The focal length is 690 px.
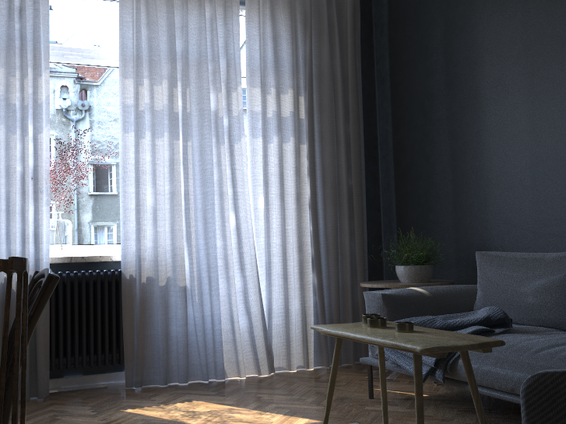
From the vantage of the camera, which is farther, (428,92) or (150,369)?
(428,92)

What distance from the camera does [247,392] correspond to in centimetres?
412

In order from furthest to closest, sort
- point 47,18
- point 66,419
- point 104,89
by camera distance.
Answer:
point 104,89 → point 47,18 → point 66,419

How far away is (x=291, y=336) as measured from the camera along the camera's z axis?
478 centimetres

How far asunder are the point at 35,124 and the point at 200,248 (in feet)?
4.26

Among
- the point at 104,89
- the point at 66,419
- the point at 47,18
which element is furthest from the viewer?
the point at 104,89

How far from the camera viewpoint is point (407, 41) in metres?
5.08

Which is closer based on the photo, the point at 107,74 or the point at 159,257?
the point at 159,257

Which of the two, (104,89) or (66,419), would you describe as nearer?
(66,419)

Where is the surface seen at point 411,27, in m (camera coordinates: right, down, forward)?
(0.94, -1.35, 5.03)

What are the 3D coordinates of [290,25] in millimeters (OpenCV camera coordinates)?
(56, -1353, 4971)

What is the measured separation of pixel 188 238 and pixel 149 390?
0.98 m

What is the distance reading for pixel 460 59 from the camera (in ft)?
14.9

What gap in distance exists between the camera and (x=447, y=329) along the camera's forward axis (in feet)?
11.2

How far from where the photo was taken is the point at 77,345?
13.9 feet

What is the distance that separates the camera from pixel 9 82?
409cm

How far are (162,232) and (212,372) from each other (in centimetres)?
98

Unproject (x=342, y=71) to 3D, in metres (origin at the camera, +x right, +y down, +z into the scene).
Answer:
(0.44, -1.03, 5.08)

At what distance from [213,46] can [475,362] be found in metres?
2.74

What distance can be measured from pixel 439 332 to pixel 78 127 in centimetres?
315

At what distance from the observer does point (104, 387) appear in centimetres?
440

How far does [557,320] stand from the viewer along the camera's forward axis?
335 centimetres

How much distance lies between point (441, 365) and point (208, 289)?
186cm
